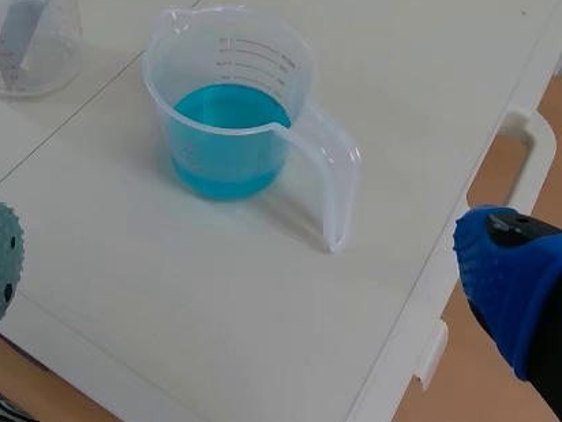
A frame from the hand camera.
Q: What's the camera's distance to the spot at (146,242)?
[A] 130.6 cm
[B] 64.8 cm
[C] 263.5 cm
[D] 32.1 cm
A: D
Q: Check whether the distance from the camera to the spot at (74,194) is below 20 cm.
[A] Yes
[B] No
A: B
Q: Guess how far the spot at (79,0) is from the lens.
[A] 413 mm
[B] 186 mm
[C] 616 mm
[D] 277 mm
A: A
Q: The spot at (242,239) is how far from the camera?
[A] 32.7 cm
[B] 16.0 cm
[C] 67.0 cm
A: A
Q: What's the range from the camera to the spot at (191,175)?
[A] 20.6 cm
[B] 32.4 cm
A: B
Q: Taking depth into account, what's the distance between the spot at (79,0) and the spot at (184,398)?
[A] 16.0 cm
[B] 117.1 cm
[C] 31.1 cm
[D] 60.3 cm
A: C
